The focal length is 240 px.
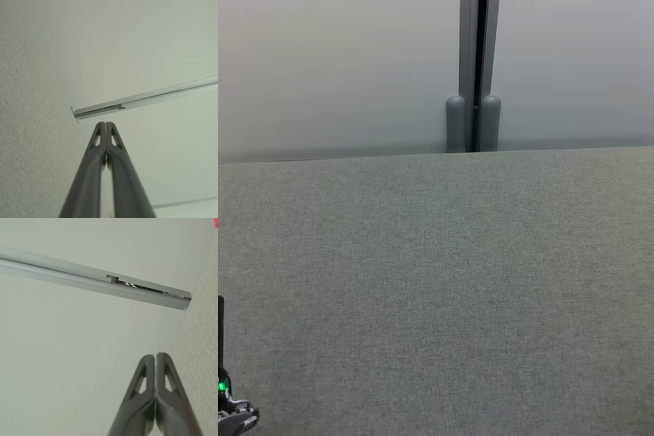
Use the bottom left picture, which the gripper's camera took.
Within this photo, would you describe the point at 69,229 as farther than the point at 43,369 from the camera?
No

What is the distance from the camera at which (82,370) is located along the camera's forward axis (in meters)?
0.89

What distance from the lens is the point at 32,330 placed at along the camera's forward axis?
849 mm

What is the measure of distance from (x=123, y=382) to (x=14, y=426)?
51.2 centimetres

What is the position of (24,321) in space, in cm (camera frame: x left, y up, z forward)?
(26.5, 1.8, 83.9)

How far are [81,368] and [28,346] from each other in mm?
190

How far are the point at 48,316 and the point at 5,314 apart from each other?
139 millimetres

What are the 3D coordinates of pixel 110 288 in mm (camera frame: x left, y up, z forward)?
(-7, 117, 747)

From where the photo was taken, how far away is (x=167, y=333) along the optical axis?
0.78 meters

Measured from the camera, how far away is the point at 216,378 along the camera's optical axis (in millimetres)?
296

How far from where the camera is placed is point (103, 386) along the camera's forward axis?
35.54 inches

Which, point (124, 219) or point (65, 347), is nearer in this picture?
point (124, 219)

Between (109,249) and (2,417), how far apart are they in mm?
794

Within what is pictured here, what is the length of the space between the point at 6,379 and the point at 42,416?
0.20m

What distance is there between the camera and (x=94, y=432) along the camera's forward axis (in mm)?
1006

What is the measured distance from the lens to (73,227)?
27.68 inches

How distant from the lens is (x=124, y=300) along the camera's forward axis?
0.76 meters

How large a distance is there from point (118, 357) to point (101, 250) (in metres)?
0.35

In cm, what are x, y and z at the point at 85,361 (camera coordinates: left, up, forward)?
(8.0, -12.1, 87.1)

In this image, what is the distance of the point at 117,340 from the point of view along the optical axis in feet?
2.68
